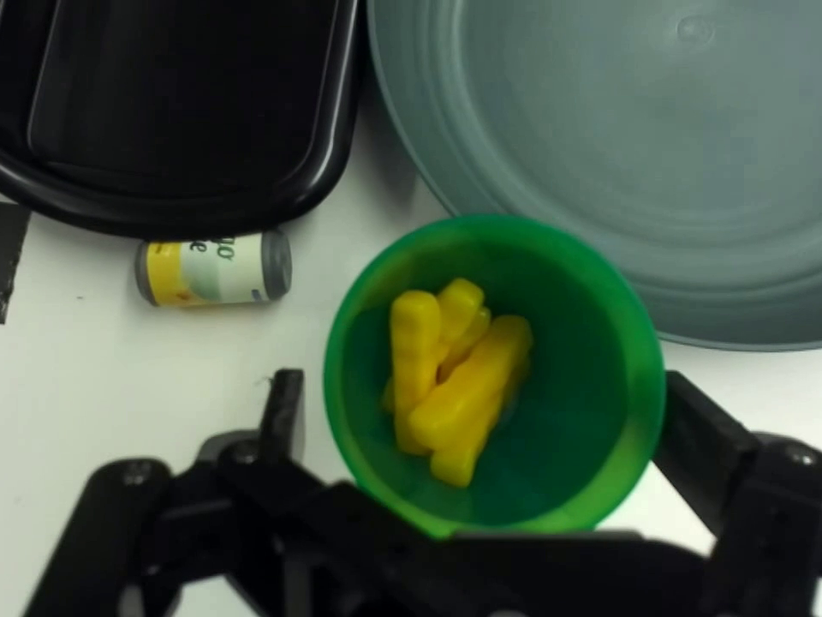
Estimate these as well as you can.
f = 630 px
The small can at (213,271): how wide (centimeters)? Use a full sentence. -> Side to side, the width of the small can at (213,271) is about 2.4 cm.
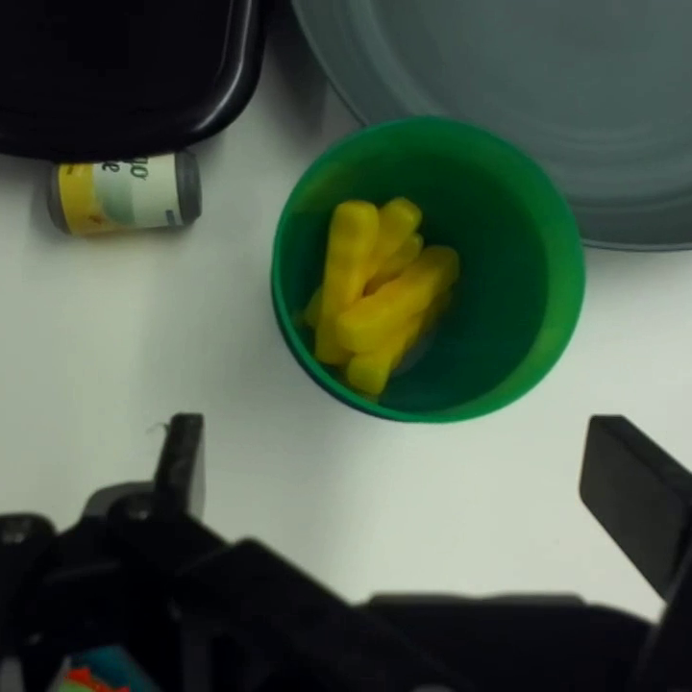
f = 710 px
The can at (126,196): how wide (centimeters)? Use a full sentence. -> Side to side, the width of the can at (126,196) is about 2.6 cm.
